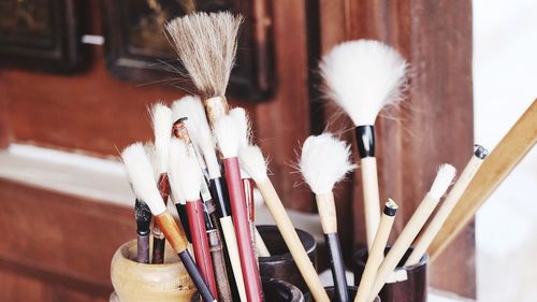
The tan bristle brush at 363,104 is roughly 5.6 centimetres across.
The physical width of the red brush handle at 201,243 comes out to 1.3 centimetres.
The breadth of the wooden container at 149,277 is about 7.3 centimetres.
